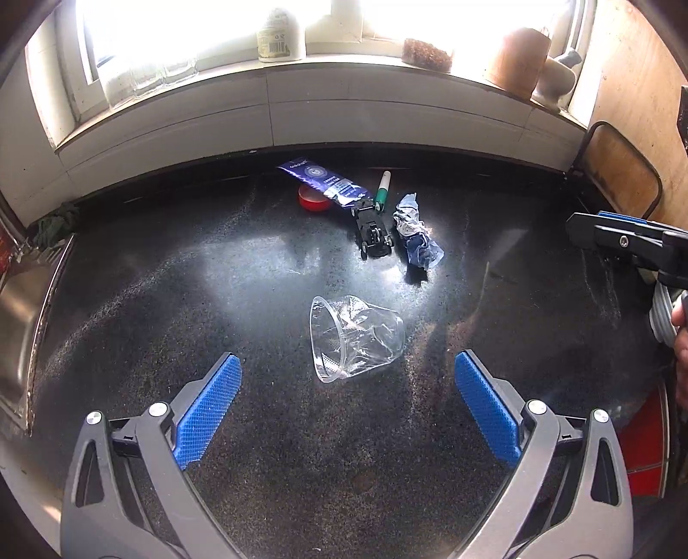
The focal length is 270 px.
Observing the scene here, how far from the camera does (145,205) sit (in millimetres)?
351

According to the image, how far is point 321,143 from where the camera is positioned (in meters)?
0.374

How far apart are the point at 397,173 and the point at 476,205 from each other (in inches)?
5.53

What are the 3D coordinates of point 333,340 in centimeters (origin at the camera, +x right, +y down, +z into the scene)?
(-1.2, 5.9, 24.9)

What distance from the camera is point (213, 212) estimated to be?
33.9 centimetres

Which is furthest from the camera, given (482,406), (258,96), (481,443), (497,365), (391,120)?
(391,120)

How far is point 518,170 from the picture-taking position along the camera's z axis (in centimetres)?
42.2

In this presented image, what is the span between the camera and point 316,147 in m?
0.369

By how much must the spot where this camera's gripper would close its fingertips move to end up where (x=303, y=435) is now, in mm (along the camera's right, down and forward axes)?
(-36, 100, 67)

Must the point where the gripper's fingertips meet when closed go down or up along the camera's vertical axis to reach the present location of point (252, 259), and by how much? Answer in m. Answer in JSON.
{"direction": "up", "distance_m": 0.058}

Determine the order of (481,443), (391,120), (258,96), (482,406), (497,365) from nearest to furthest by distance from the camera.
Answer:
(482,406), (481,443), (497,365), (258,96), (391,120)

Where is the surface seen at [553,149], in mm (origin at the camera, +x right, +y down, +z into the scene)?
(447, -278, 384)

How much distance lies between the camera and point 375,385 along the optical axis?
226mm

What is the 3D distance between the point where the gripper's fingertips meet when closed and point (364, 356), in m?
0.118

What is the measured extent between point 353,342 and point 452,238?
0.196 metres

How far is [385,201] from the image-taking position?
0.348 metres

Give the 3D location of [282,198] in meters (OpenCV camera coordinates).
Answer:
(-0.090, -0.115, 0.357)

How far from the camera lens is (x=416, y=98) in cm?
32.1

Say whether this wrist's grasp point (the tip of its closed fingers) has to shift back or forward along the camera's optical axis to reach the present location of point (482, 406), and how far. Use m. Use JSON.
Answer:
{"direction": "back", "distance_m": 0.050}

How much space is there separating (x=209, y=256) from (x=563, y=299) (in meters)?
0.490

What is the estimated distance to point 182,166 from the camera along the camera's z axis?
0.346 meters

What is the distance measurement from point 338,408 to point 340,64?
16.01 inches

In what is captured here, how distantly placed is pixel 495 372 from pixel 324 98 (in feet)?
1.342

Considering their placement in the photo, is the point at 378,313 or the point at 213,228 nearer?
the point at 378,313

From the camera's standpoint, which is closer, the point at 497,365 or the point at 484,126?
the point at 497,365

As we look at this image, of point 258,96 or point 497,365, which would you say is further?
point 258,96

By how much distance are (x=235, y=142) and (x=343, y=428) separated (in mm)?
409
